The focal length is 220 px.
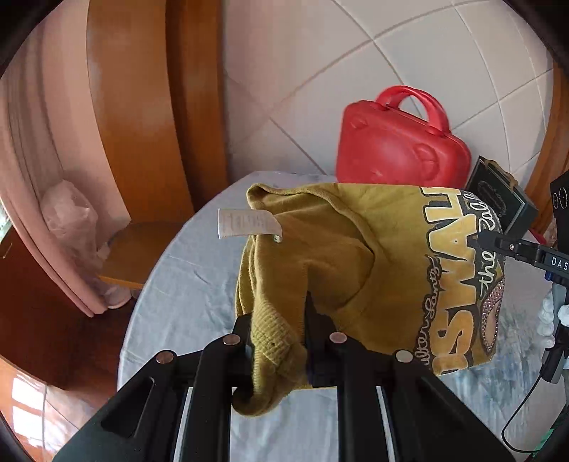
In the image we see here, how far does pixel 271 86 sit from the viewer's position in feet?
1.74

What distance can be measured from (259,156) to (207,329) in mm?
589

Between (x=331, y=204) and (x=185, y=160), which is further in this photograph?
(x=185, y=160)

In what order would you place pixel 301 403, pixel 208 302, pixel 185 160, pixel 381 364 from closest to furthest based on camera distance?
pixel 381 364
pixel 301 403
pixel 208 302
pixel 185 160

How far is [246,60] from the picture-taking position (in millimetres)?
464

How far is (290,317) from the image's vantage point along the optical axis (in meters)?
0.09

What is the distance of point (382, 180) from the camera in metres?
0.39

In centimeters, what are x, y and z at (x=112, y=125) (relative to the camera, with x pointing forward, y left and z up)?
(44.2, 51.4, 35.2)

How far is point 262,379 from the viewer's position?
0.06 meters

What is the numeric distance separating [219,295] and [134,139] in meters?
0.54

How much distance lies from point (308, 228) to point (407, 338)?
0.302 ft

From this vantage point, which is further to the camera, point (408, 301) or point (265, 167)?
point (265, 167)

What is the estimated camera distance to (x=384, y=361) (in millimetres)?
65

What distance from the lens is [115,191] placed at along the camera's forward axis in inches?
30.10

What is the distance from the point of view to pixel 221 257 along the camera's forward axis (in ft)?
1.26

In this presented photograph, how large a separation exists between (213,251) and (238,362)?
1.124 feet

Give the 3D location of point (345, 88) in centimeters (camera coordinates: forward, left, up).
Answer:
(51.6, -18.9, 45.7)

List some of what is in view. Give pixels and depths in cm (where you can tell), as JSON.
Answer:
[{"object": "dark green box", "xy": [501, 199]}, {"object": "white care label", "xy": [247, 223], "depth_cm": 11.2}, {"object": "mustard-yellow printed T-shirt", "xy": [341, 256], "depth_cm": 12.3}]
